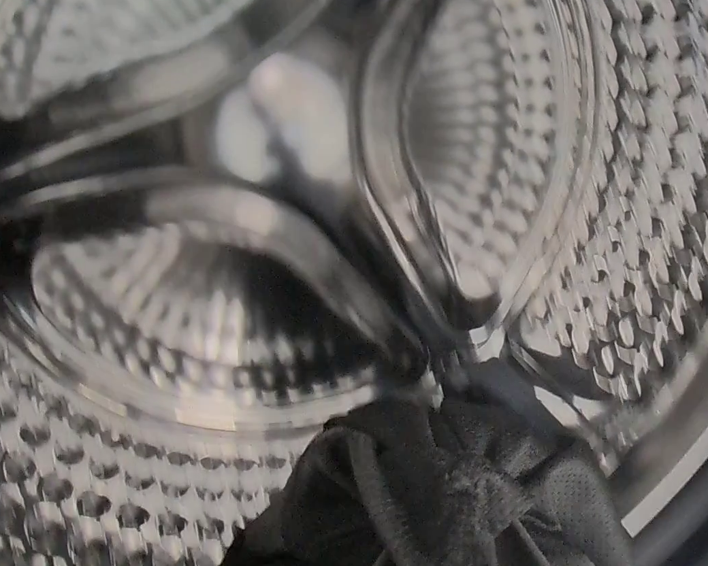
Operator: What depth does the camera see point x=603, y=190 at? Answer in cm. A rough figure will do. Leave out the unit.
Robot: 24
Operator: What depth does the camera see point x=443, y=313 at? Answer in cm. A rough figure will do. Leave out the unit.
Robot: 31
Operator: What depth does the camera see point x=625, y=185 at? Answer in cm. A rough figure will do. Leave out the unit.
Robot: 22
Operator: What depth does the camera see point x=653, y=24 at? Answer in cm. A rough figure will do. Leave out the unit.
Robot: 15
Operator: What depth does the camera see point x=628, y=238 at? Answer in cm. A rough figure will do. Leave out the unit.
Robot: 22
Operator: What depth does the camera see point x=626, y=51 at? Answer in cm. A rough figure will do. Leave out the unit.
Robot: 18
